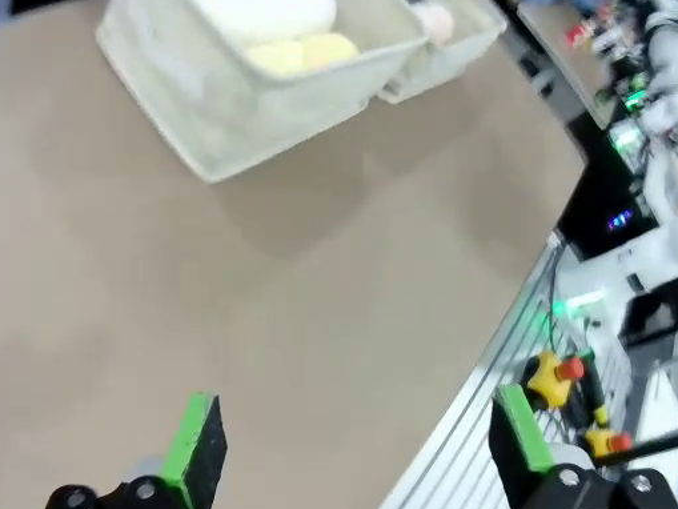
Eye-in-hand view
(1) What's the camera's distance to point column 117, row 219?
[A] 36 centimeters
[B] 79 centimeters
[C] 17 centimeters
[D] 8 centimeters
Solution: A
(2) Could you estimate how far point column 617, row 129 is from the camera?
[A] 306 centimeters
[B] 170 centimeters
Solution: B
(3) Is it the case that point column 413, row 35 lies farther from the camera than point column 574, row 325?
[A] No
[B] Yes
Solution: A
